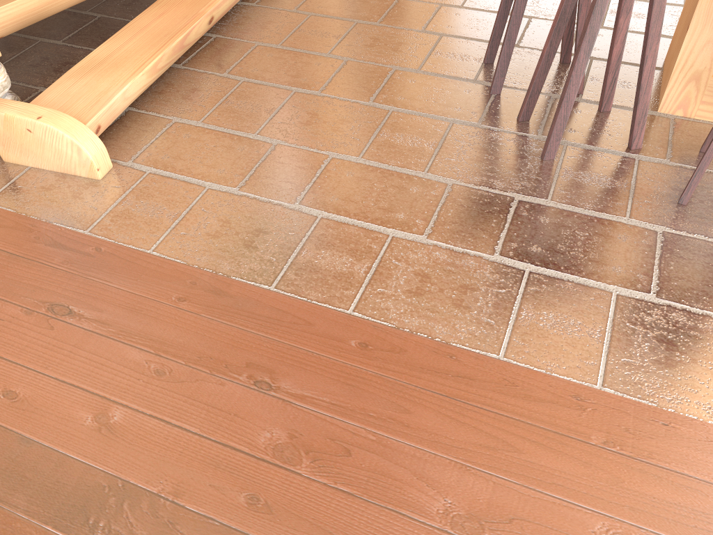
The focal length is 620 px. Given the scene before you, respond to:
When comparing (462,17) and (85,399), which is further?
(462,17)

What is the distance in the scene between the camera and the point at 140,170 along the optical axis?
2682 millimetres

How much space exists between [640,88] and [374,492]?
6.27 feet

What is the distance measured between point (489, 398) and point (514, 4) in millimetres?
1825

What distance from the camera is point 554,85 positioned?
308 cm

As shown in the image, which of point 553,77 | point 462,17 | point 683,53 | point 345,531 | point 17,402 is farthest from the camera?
point 462,17

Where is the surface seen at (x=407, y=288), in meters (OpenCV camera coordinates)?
(0.18, 0.07, 2.17)

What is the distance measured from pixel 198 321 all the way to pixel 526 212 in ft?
4.31

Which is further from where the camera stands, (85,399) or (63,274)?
(63,274)

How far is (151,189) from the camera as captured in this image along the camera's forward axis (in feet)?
8.49

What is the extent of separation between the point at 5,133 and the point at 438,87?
199cm

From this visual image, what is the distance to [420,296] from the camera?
214 centimetres

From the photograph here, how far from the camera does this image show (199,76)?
10.6 ft

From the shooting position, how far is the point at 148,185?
2.61 metres

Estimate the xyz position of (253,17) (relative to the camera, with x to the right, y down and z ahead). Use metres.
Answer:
(-0.62, -1.50, 3.70)

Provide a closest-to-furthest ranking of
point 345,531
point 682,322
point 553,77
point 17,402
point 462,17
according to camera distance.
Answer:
point 345,531 < point 17,402 < point 682,322 < point 553,77 < point 462,17

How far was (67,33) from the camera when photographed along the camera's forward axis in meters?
3.63

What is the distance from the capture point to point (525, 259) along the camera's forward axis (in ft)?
7.38

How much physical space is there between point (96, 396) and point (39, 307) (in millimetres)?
475

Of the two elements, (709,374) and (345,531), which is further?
(709,374)

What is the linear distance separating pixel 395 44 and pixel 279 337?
207 centimetres

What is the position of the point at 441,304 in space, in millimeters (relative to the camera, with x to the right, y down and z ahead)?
(289, 127, 2111)

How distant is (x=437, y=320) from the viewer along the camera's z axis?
206 cm
